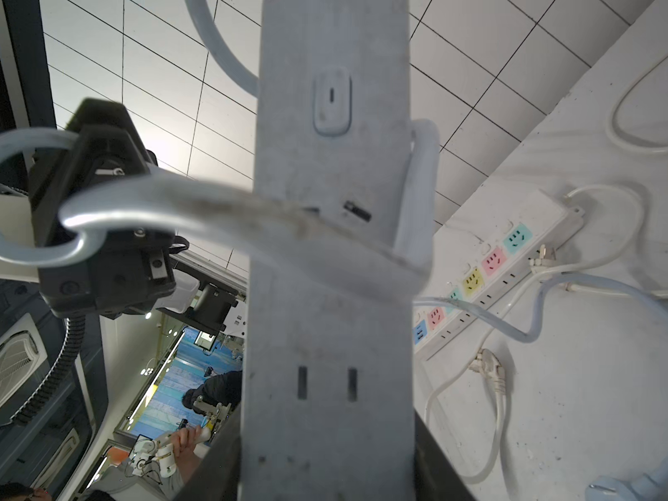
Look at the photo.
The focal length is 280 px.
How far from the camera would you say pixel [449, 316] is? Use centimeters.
45.5cm
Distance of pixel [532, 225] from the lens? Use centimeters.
38.3cm
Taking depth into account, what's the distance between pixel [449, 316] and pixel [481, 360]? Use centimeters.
9.7cm
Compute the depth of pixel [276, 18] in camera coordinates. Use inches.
3.1in
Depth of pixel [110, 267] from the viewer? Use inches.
6.4in
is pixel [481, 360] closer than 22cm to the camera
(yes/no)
No
